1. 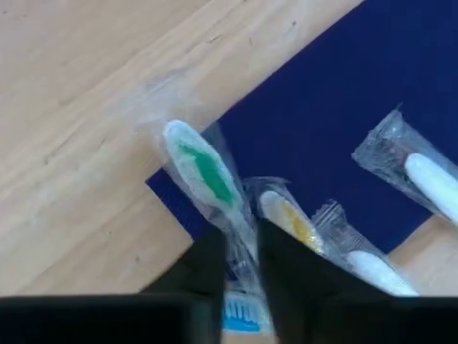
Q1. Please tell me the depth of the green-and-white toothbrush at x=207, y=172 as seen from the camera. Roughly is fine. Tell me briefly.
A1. 0.11m or so.

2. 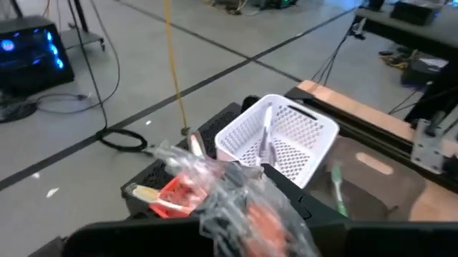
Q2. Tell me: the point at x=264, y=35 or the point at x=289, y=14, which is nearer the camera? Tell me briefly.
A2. Going with the point at x=264, y=35.

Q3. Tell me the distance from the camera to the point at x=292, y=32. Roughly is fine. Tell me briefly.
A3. The camera is 3.49m from the point at x=292, y=32.

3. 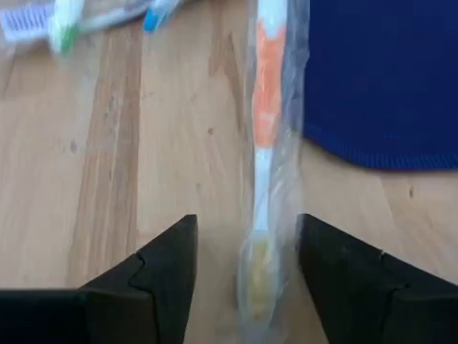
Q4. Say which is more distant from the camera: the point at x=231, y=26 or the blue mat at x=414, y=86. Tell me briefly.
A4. That would be the point at x=231, y=26.

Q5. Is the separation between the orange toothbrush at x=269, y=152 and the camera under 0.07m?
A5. No

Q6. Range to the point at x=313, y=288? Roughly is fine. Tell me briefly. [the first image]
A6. Approximately 0.06m.

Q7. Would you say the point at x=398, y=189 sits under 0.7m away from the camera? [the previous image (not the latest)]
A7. Yes

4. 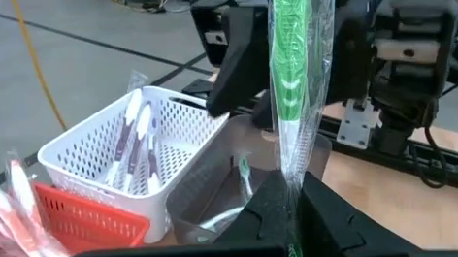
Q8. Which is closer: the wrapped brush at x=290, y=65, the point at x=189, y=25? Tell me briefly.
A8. The wrapped brush at x=290, y=65, by the look of it.

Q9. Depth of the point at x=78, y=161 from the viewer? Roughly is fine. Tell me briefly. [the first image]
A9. 0.12m from the camera.

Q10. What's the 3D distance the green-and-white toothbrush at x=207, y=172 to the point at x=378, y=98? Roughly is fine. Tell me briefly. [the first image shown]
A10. Around 0.08m, point to point.

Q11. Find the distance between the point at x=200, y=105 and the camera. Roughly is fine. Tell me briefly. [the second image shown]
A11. 1.92m or so.

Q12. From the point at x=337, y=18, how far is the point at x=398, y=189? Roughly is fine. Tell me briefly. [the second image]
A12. Roughly 4.89m.

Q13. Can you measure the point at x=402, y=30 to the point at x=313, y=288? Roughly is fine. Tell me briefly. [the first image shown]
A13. Straight line: 0.13m.

